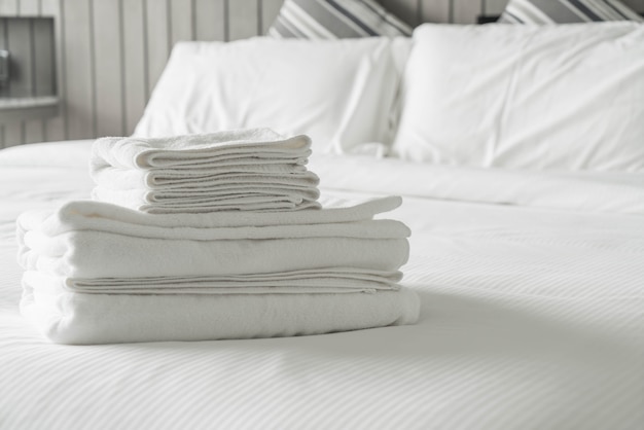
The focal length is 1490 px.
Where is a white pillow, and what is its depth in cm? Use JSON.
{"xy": [279, 91], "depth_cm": 330.7}
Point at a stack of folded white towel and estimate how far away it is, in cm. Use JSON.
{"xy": [209, 257], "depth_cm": 152.3}
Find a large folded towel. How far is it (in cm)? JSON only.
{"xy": [209, 313], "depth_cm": 152.8}
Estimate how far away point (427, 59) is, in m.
3.147
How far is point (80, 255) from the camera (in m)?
1.472
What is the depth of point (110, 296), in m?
1.498
